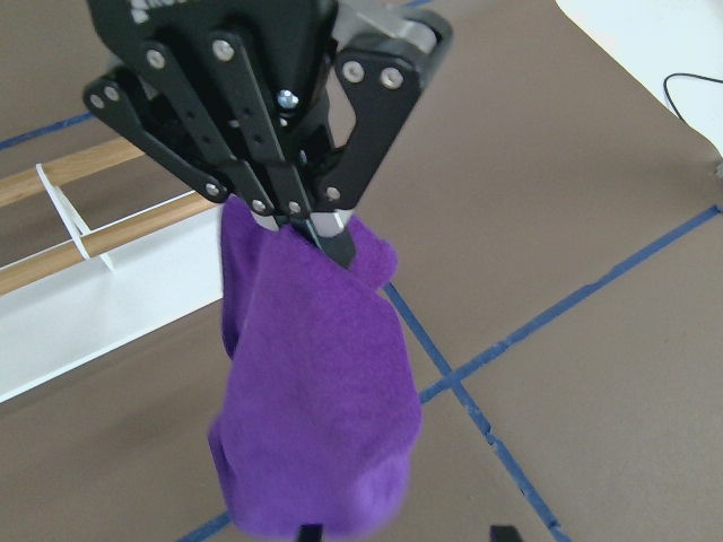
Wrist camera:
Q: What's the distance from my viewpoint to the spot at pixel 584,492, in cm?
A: 40.0 centimetres
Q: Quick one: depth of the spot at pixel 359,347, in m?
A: 0.181 metres
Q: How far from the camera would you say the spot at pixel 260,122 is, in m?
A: 0.147 metres
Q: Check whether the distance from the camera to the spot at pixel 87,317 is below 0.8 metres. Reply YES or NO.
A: YES
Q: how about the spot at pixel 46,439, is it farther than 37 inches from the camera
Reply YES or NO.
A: NO
